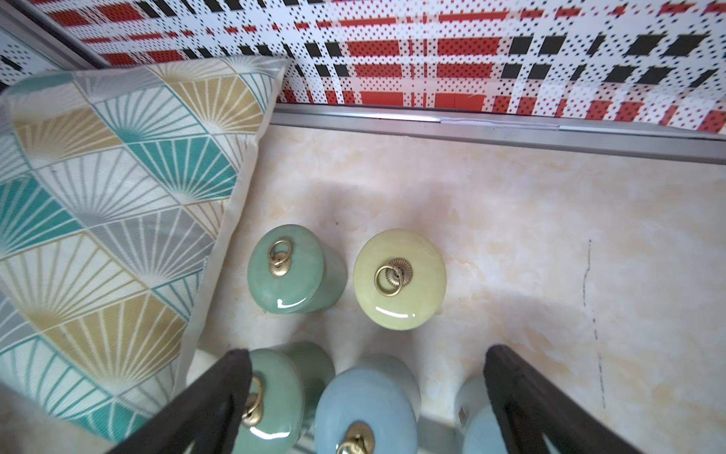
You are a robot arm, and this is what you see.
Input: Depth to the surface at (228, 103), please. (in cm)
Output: Looks like 30.4 centimeters.
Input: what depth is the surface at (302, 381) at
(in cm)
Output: About 22.0 centimeters.
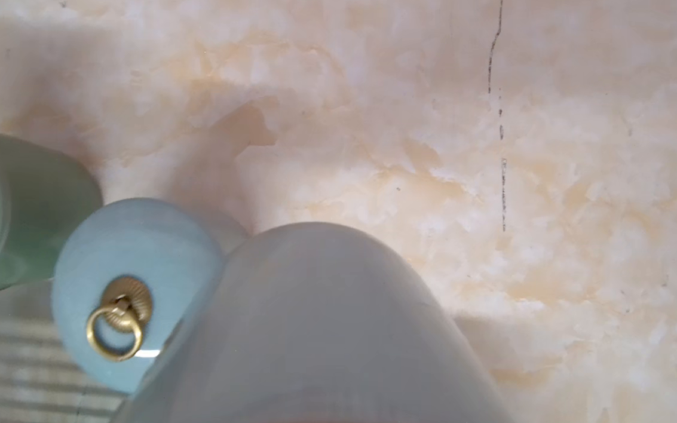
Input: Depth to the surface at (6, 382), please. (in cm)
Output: Looks like 24.4 centimeters.
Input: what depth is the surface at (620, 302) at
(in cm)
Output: About 26.5 centimeters.
